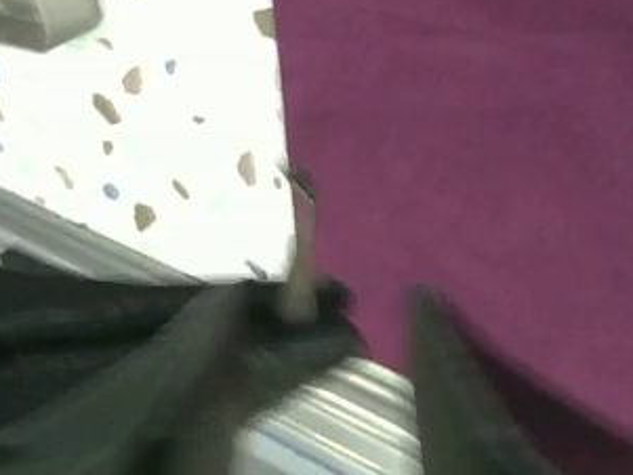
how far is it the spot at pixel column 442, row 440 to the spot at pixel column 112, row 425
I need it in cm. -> 3.4 cm
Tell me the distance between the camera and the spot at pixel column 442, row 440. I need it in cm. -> 8.7 cm
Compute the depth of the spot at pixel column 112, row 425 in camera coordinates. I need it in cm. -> 8.5 cm
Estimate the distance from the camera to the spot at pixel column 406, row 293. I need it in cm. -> 37.1 cm
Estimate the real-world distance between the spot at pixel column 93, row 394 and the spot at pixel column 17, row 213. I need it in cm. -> 49.1 cm
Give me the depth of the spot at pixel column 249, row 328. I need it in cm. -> 13.7 cm
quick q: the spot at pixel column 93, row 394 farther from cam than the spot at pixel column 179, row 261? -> no
